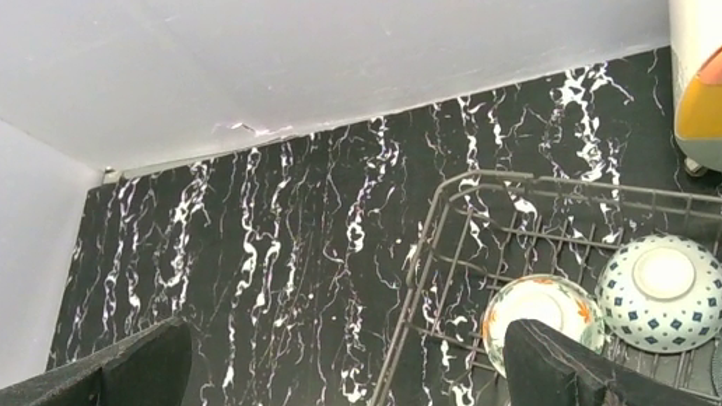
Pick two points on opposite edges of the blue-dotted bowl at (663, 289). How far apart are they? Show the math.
True size ≈ 10.9 cm
Edges: (644, 237), (683, 351)
Size in pixels = √((683 − 644)² + (351 − 237)²) = 120 px
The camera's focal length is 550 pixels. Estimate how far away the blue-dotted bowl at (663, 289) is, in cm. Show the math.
Depth = focal length × true size / size in pixels = 550 × 10.9 / 120 = 50.0 cm
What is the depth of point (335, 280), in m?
0.71
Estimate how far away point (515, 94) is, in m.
0.69
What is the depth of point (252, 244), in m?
0.80
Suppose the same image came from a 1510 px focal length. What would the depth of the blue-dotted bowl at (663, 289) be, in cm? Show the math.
Depth = focal length × true size / size in pixels = 1510 × 10.9 / 120 = 137.2 cm
